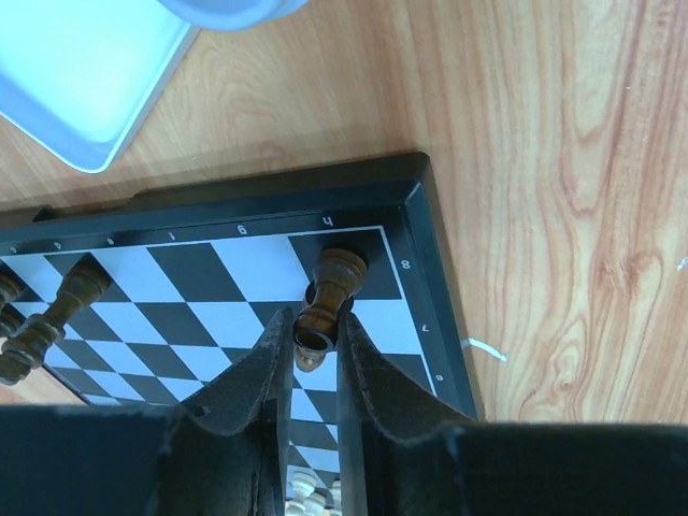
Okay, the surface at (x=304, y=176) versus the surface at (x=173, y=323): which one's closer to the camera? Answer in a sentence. Between the surface at (x=304, y=176) and the surface at (x=173, y=323), the one closer to the camera is the surface at (x=304, y=176).
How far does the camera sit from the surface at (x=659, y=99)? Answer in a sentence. In this image, the depth of the surface at (x=659, y=99) is roughly 113 mm.
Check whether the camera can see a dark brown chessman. Yep
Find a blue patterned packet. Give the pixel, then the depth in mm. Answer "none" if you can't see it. none
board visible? Yep
